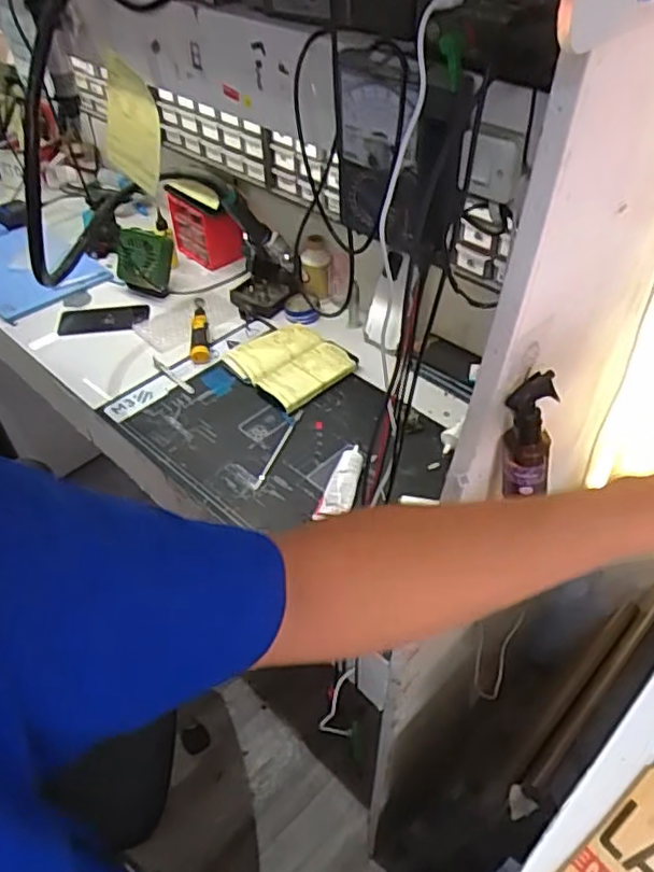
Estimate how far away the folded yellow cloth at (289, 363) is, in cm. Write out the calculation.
Opposite edges: (222, 359), (357, 366)
Real span: about 22.1 cm
Span in the image = sqrt((357 - 222)^2 + (366 - 359)^2) = 135 px
Focal length: about 660 px
Distance from the camera = focal length * real span / span in the image = 660 * 22.1 / 135 = 108.0 cm
